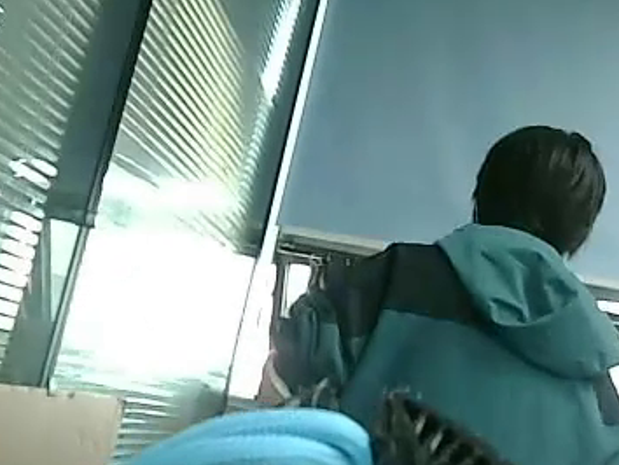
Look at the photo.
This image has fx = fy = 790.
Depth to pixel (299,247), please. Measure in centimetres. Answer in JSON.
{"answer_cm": 207.6}
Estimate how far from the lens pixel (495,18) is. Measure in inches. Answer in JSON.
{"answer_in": 81.7}
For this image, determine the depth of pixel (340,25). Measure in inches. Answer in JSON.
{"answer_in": 85.3}
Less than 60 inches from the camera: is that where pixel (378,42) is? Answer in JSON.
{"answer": false}
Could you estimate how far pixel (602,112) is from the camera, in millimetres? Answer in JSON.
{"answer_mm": 1972}
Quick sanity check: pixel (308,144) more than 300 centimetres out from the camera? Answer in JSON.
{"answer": false}
